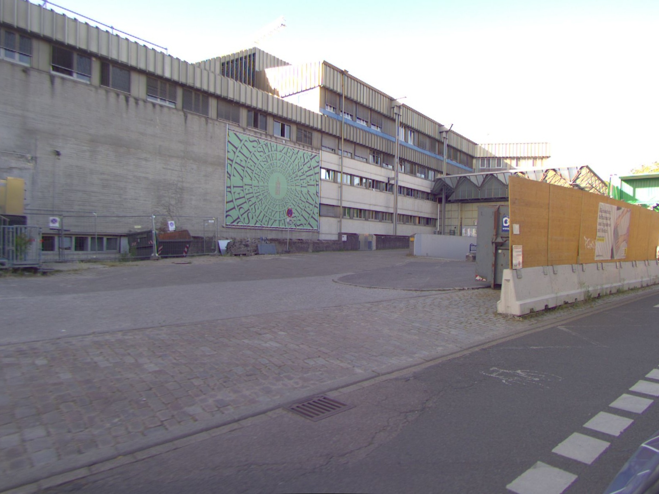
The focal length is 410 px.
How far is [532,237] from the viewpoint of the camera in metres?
9.66

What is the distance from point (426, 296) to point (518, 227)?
3031 millimetres

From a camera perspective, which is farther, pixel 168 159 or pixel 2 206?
pixel 168 159

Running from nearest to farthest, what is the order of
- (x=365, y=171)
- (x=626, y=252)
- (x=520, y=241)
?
(x=520, y=241)
(x=626, y=252)
(x=365, y=171)

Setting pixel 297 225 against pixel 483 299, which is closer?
pixel 483 299

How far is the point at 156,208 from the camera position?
77.6 ft

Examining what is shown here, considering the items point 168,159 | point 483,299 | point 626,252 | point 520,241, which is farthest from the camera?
point 168,159

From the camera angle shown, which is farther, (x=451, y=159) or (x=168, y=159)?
(x=451, y=159)

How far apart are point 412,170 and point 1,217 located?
4093cm

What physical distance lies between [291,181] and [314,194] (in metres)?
2.90

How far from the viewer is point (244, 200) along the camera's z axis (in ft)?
93.1

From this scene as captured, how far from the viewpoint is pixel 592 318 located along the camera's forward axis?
8.96m

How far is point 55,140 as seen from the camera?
19673mm

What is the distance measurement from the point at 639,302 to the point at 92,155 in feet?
77.7

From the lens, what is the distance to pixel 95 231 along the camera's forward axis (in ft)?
69.6

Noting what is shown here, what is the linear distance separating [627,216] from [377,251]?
18328 millimetres

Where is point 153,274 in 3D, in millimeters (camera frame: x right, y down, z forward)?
(-5709, 853, 13210)

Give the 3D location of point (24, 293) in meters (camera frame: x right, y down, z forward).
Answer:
(-6.73, 0.99, 8.96)

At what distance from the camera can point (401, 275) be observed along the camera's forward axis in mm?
16040

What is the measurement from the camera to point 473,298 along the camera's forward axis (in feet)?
35.8

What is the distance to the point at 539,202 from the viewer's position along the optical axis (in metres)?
9.88

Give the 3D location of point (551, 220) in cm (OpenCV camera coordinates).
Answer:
(557, -66, 1030)

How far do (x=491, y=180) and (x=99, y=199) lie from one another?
3902 cm
